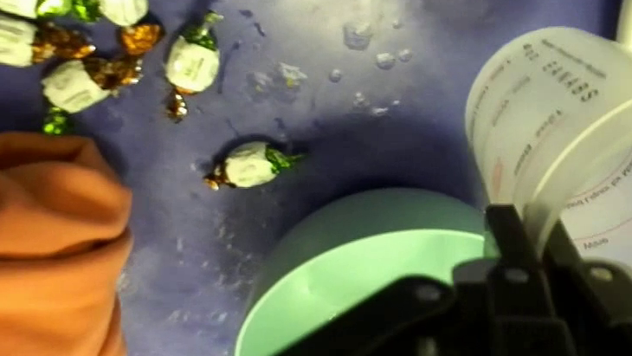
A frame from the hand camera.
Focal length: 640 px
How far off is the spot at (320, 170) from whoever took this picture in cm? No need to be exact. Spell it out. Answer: Thirty-four centimetres
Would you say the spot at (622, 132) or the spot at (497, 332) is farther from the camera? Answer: The spot at (622, 132)
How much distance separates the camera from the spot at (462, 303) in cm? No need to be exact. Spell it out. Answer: Twelve centimetres
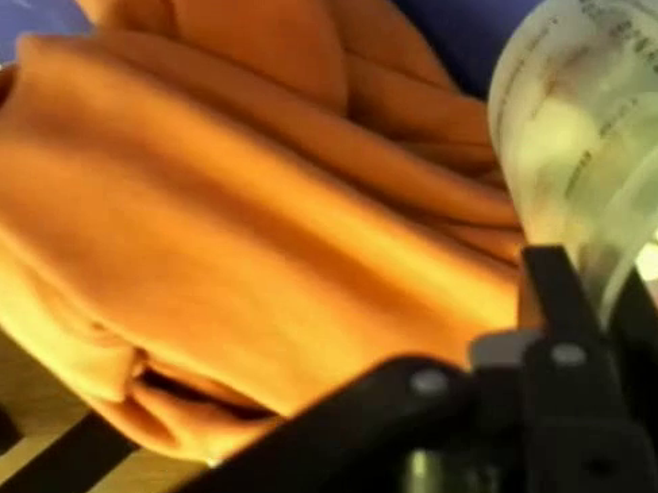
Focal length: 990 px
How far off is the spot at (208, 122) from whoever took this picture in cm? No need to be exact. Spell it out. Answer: Thirty-two centimetres
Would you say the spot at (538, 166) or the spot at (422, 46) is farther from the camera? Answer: The spot at (422, 46)
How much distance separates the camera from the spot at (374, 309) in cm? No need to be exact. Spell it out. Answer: Thirty-two centimetres
